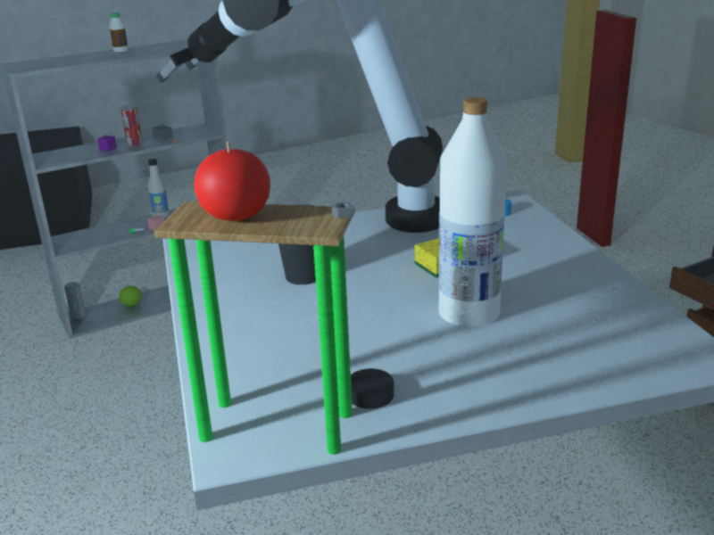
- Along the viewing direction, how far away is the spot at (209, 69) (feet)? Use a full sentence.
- The distance from the camera to the spot at (209, 69) is 9.1 ft.
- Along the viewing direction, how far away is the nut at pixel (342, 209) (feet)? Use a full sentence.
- The distance from the camera to the nut at pixel (342, 209) is 2.7 ft.
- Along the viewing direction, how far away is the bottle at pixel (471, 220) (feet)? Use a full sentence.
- The distance from the camera to the bottle at pixel (471, 220) is 3.5 ft.
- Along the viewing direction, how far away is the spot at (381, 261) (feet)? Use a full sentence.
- The distance from the camera to the spot at (381, 261) is 4.3 ft.
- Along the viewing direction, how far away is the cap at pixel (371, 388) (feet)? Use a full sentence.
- The distance from the camera to the cap at pixel (371, 388) is 3.2 ft.
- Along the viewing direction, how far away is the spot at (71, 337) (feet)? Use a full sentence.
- The distance from the camera to the spot at (71, 337) is 9.2 ft.
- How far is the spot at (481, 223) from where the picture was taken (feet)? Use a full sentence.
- From where the picture was taken, the spot at (481, 223) is about 3.5 ft away.
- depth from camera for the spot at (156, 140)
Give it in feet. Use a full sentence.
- The camera is separated from the spot at (156, 140) by 9.1 ft.
